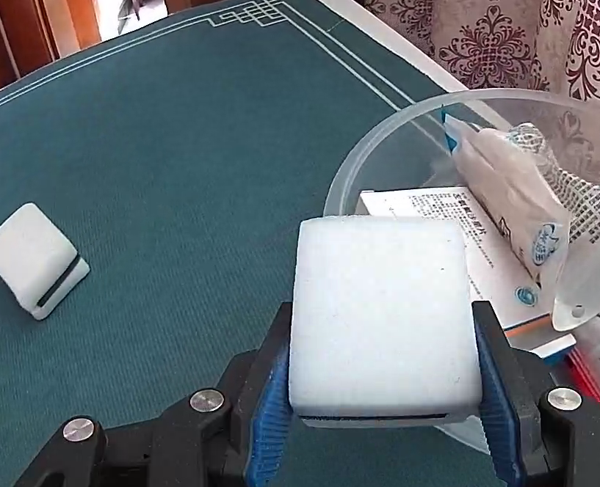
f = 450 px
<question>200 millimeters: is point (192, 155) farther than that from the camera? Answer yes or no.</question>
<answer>Yes.</answer>
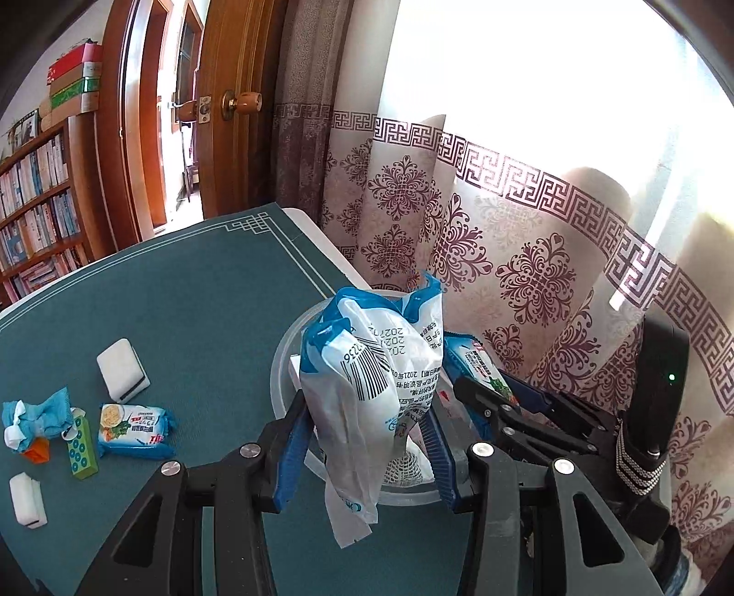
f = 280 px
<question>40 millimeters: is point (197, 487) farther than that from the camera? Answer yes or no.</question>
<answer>Yes.</answer>
